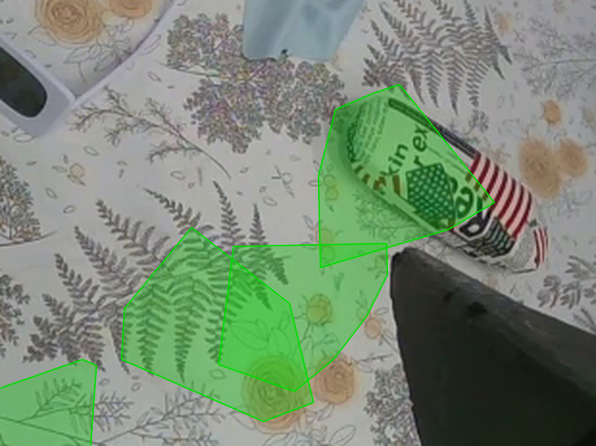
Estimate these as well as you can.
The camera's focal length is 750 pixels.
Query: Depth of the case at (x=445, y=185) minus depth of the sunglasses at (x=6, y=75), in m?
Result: Roughly 0.128m
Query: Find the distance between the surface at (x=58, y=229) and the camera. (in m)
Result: Roughly 0.366m
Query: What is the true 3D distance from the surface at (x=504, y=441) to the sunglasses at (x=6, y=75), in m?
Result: Roughly 0.307m
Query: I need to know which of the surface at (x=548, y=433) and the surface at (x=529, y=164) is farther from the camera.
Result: The surface at (x=529, y=164)
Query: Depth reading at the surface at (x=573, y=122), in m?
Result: Roughly 0.628m
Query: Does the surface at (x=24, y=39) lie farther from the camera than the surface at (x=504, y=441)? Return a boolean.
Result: True
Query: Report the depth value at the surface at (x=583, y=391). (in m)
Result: Roughly 0.086m
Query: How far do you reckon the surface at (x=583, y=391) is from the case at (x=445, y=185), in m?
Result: Roughly 0.392m
